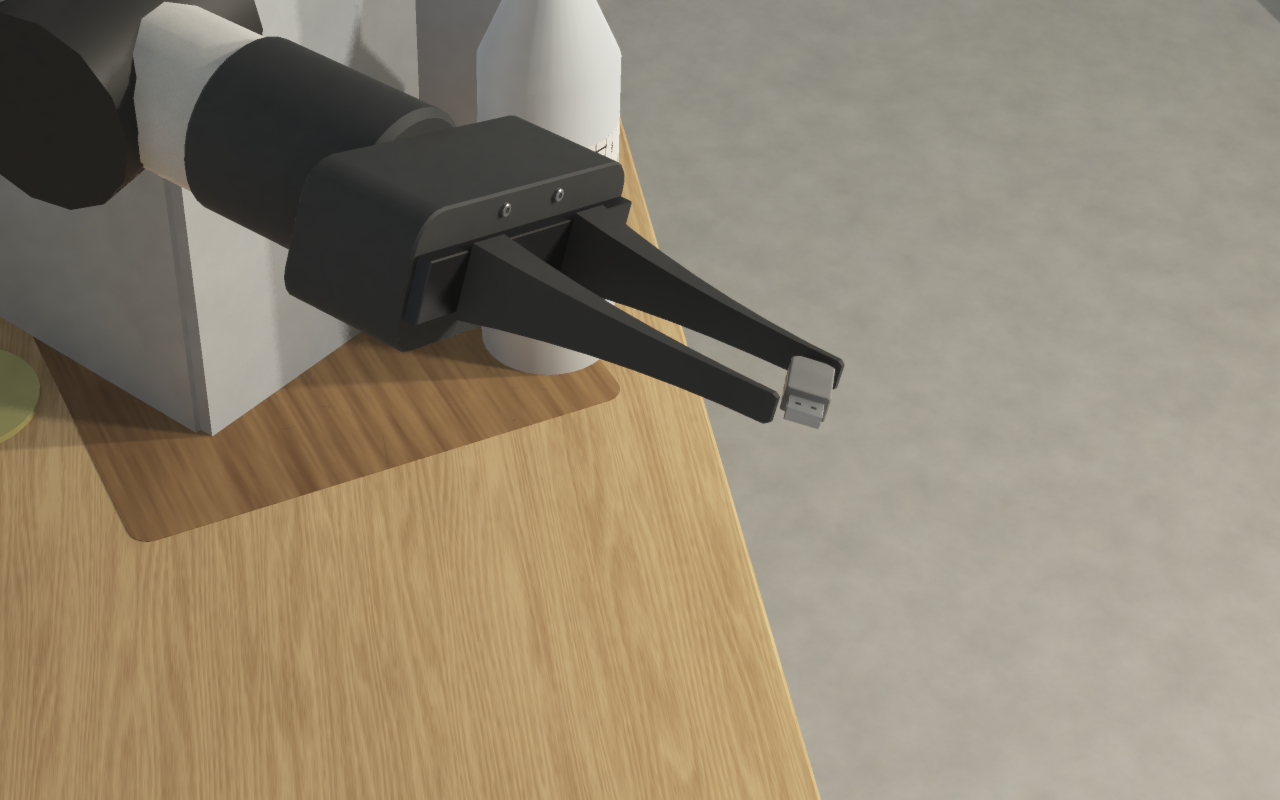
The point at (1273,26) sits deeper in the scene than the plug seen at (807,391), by 2.58 m.
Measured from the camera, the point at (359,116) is 0.80 m away.
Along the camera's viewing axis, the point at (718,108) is 3.11 m out.
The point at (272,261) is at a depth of 1.21 m.
